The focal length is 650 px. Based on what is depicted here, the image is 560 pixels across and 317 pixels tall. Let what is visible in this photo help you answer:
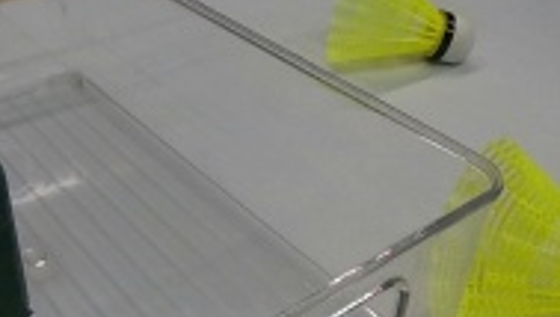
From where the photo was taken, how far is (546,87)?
0.363 metres

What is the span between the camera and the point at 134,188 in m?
0.272

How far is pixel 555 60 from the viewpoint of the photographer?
39.3 centimetres

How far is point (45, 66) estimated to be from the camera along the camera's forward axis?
0.343m

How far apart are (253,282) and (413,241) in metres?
0.105

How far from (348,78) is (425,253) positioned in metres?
0.232

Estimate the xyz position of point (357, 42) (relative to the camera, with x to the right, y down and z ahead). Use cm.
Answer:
(4.3, -6.2, 35.8)

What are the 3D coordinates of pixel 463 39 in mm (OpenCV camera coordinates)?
(104, -66, 365)

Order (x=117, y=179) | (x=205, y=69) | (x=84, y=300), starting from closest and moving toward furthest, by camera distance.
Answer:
(x=84, y=300), (x=205, y=69), (x=117, y=179)

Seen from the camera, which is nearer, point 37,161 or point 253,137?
point 253,137

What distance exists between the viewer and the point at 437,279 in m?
0.151

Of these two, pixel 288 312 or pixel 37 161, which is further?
pixel 37 161

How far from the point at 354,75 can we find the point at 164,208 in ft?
0.495

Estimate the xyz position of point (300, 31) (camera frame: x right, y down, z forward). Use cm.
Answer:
(1.4, -7.9, 41.3)

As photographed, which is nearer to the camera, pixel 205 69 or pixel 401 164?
pixel 401 164

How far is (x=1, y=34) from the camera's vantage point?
1.103 ft

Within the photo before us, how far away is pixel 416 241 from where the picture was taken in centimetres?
13.4

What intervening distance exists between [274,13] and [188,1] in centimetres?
20.9

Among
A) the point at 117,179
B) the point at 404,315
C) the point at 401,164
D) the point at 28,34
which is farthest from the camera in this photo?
the point at 28,34

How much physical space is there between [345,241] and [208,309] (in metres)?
0.062

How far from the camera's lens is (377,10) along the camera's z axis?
0.352 meters

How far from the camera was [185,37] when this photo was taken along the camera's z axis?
24.7 cm

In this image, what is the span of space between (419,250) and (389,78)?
9.42 inches
